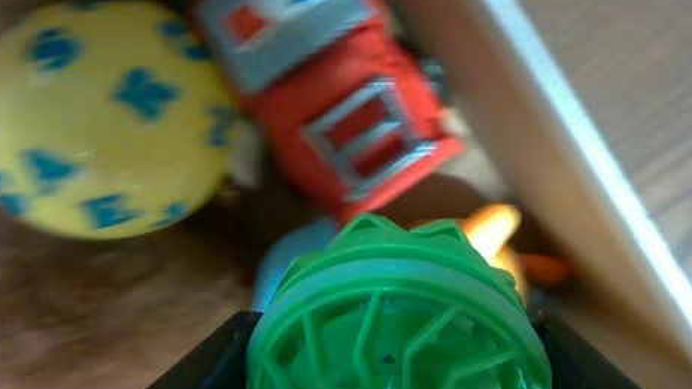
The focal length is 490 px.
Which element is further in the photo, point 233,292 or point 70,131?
point 233,292

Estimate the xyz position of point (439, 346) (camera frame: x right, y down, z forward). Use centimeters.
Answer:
(1.5, 2.4, 7.7)

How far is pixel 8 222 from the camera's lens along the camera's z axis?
134 millimetres

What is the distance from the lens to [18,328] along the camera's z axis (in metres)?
0.128

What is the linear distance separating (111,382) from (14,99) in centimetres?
7.1

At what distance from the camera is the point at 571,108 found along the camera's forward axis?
0.314 feet

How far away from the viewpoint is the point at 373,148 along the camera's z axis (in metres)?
0.135

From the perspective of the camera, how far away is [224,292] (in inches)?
5.67

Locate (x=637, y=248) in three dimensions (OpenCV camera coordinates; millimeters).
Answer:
(65, 12, 103)

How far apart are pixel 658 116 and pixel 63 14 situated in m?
0.219

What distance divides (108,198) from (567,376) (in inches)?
4.06

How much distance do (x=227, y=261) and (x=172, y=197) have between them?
0.036m

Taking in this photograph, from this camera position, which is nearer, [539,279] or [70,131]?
[70,131]

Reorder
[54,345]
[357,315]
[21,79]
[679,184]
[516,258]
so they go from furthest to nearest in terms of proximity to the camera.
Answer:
[679,184] → [516,258] → [54,345] → [21,79] → [357,315]

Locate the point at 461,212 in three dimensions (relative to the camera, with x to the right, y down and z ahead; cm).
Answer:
(4.9, 0.7, 20.0)

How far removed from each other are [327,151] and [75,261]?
7.2cm

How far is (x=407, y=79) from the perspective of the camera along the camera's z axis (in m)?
0.138

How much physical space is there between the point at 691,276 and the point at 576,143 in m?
0.167

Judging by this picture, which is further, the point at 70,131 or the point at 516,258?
the point at 516,258

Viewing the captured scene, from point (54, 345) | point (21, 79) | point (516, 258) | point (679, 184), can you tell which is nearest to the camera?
point (21, 79)

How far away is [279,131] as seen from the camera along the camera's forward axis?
5.39 inches

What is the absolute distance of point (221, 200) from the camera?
0.613 feet

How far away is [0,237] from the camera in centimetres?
13.3
